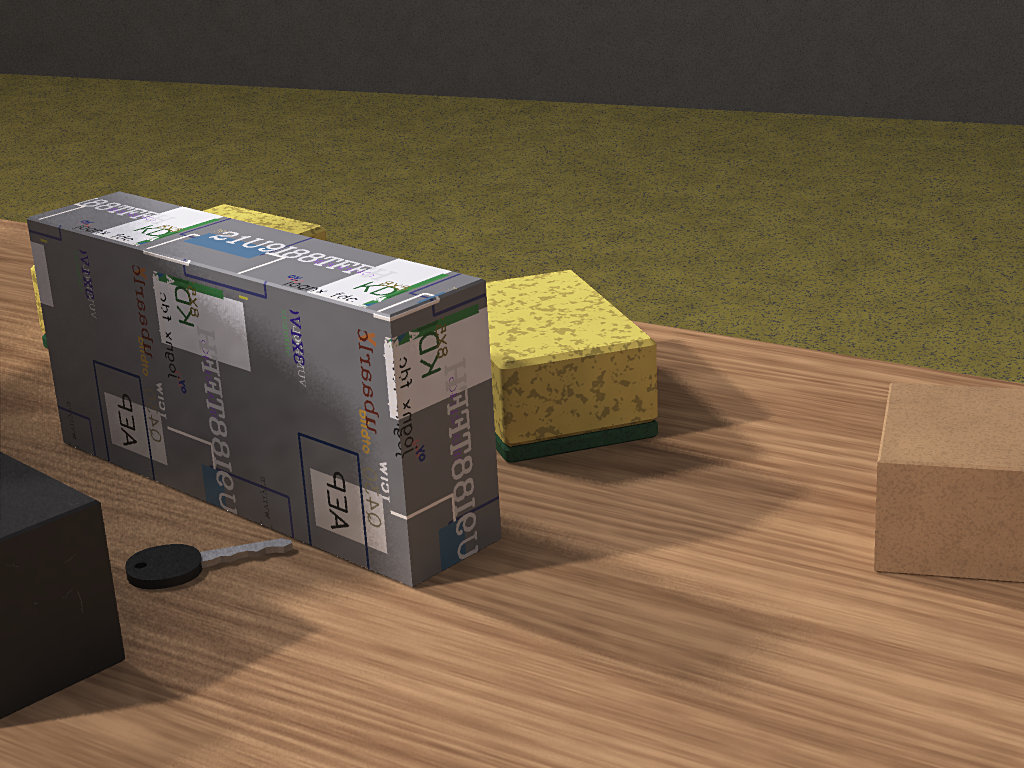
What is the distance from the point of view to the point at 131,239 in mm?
579

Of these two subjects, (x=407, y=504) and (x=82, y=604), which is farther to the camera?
(x=407, y=504)

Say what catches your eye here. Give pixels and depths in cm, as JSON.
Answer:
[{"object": "sponge", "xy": [566, 368], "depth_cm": 60.1}]

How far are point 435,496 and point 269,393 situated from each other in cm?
6.6

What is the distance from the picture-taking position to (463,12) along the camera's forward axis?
3.899m

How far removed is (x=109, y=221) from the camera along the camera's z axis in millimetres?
601

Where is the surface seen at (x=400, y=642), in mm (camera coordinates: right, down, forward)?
(-33, 76, 496)

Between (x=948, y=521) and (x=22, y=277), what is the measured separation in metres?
0.514

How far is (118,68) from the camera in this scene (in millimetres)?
4378

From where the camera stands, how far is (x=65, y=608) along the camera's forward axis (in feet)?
1.558

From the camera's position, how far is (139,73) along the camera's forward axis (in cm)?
435.5

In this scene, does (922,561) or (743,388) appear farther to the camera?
(743,388)

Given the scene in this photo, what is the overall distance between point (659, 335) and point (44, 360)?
265 millimetres

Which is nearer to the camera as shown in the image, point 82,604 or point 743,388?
point 82,604

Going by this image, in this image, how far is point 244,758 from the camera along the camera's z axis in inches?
17.53

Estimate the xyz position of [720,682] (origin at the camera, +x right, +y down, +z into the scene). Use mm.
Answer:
(57, 82, 467)

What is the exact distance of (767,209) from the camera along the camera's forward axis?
2992mm

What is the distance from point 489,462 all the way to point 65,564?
138 millimetres
